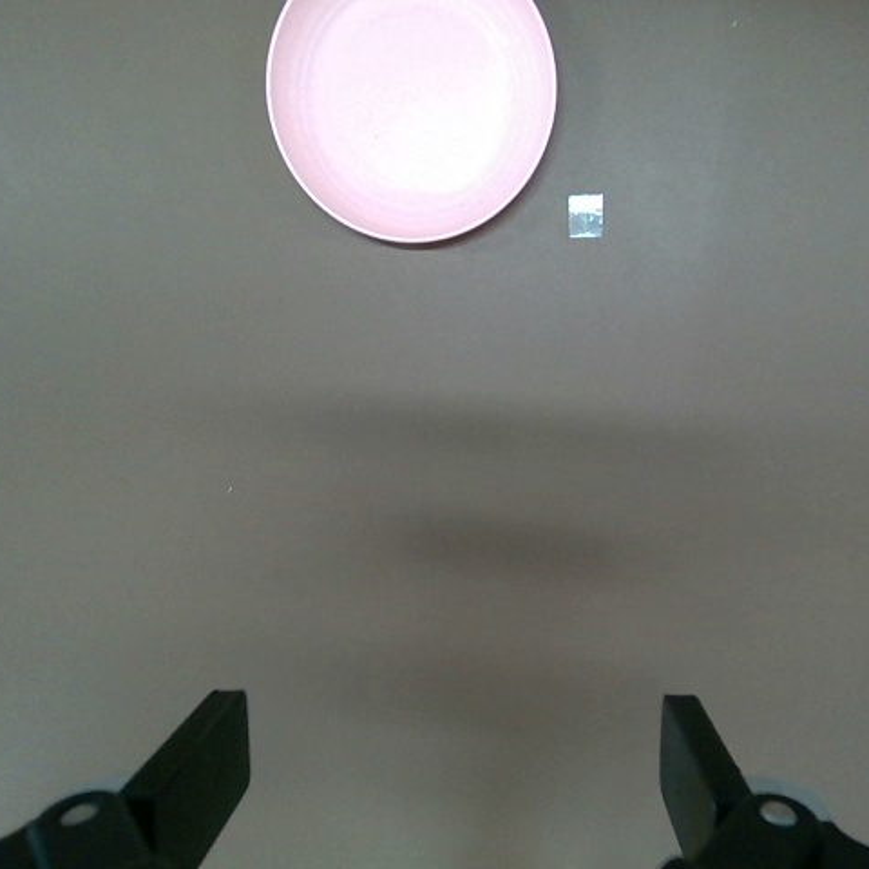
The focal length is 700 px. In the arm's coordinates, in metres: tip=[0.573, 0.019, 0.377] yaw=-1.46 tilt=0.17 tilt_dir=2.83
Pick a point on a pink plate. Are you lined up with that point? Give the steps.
Pink plate: pixel (413, 107)
Spot straight below the gripper: (522, 403)
Offset right in the picture ≈ -0.074 m
Offset up in the picture ≈ 0.212 m
Picture right, in the arm's axes = (cos(yaw), sin(yaw)) = (cos(-1.46), sin(-1.46)) = (0.111, -0.994)
Picture up, in the arm's axes = (-sin(yaw), cos(yaw)) = (0.994, 0.111)
Move = offset right × picture right + offset up × picture up = -0.074 × (0.111, -0.994) + 0.212 × (0.994, 0.111) = (0.203, 0.097) m
Target = tip + move = (0.573, 0.019) + (0.203, 0.097) = (0.776, 0.116) m
Length of the move = √(0.203² + 0.097²) = 0.225 m
Lined up (within 0.02 m)? 0.225 ≥ 0.02, so no
